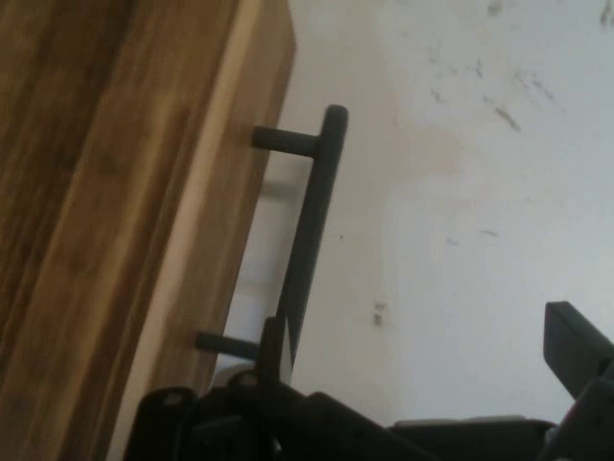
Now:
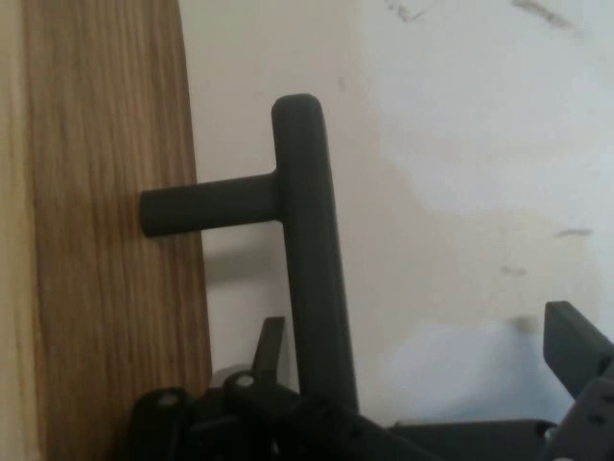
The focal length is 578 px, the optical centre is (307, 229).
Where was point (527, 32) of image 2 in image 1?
[499, 126]
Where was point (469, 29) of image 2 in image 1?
[470, 115]
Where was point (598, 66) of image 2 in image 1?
[530, 154]
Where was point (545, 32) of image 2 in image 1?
[509, 129]
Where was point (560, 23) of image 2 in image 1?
[518, 127]
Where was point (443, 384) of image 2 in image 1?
[396, 287]
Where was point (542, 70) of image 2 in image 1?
[501, 147]
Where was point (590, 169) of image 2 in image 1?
[508, 204]
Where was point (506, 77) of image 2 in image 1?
[481, 145]
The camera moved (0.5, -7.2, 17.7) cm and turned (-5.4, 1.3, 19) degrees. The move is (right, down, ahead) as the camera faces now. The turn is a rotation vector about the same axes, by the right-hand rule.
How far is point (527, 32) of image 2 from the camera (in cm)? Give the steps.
In image 1: (499, 126)
Lens distortion: small
Corrected for the turn = (499, 126) rotated by (5.4, -1.3, -19) degrees = (436, 14)
Shift in x = 436 - 527 = -91 px
Pixels from centre = 436 - 307 = 129 px
Depth = (focal length × move right - pixels from centre × move ahead) / shift = (578 × 0.5 - 129 × 17.7) / (-91) = (289 - 2283.3) / (-91) = -1994.3 / (-91) = 21.9 cm
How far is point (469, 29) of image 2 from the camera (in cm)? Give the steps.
In image 1: (470, 115)
Lens distortion: small
Corrected for the turn = (470, 115) rotated by (5.4, -1.3, -19) degrees = (404, 13)
Shift in x = 404 - 469 = -65 px
Pixels from centre = 404 - 307 = 97 px
Depth = (focal length × move right - pixels from centre × move ahead) / shift = (578 × 0.5 - 97 × 17.7) / (-65) = (289 - 1716.9) / (-65) = -1427.9 / (-65) = 22.0 cm
